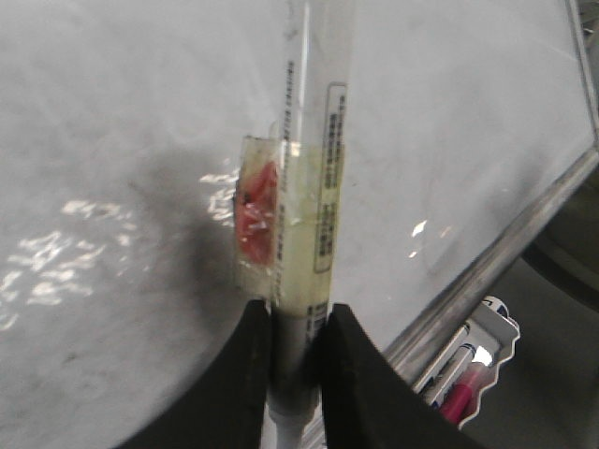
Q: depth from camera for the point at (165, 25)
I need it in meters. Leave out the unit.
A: 0.140
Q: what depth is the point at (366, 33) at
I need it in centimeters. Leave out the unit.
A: 21.3
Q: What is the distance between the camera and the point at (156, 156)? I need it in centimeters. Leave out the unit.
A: 13.4
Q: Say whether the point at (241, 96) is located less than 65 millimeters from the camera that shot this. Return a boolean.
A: false
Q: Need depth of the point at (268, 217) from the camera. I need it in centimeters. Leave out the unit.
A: 11.8
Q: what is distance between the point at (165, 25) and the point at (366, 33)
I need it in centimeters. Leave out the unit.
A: 10.5
